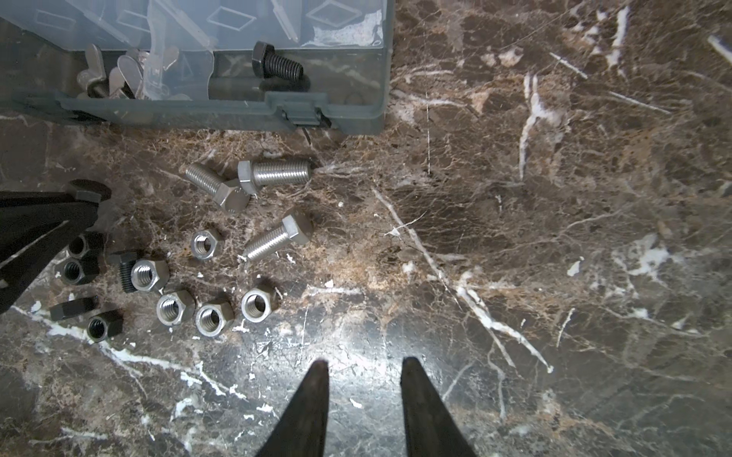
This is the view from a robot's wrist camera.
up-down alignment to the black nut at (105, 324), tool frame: down 7.4 cm
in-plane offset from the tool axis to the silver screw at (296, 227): left 4.9 cm, up 0.8 cm
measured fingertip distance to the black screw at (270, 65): 20.0 cm
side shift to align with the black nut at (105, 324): left 21.5 cm
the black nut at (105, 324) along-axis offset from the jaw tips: 9.1 cm
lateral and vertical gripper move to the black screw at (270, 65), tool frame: left 7.1 cm, up 10.2 cm
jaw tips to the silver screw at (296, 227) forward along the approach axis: 9.7 cm
